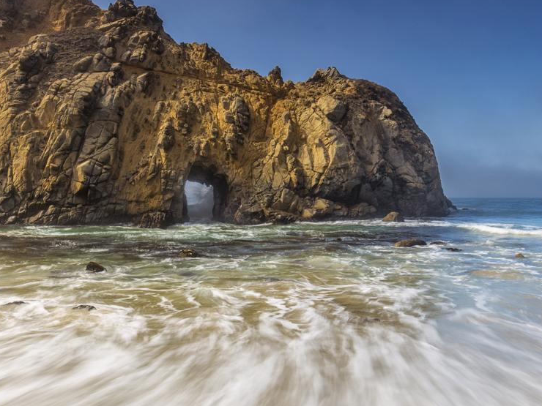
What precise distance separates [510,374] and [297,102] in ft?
87.4

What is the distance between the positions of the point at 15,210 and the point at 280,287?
2137cm

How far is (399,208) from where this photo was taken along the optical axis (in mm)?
29564

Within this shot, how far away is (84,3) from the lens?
3098 cm

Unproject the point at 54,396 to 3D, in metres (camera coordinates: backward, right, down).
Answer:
(-3.04, -1.75, 1.59)

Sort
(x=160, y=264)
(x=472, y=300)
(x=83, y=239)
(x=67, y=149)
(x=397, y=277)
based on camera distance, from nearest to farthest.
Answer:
1. (x=472, y=300)
2. (x=397, y=277)
3. (x=160, y=264)
4. (x=83, y=239)
5. (x=67, y=149)

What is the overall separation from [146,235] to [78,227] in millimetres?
5921

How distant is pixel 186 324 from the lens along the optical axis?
478 cm

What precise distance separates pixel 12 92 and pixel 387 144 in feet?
82.2

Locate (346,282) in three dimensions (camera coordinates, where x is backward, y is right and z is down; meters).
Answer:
(-7.43, 1.50, 1.61)

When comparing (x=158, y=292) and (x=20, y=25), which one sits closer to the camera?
(x=158, y=292)

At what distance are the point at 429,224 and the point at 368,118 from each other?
9.19 meters

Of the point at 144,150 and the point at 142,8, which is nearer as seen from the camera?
the point at 144,150

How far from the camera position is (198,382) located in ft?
10.7

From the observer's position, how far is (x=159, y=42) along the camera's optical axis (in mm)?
27112

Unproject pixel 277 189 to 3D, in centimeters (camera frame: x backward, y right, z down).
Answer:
(-2587, 50, -81)

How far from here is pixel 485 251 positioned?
40.6 feet

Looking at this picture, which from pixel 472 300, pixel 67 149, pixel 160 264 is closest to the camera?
pixel 472 300

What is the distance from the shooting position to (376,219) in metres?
27.0

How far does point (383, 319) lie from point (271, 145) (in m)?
22.5

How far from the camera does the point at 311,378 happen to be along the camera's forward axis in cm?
328

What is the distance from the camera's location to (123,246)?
13.4 meters
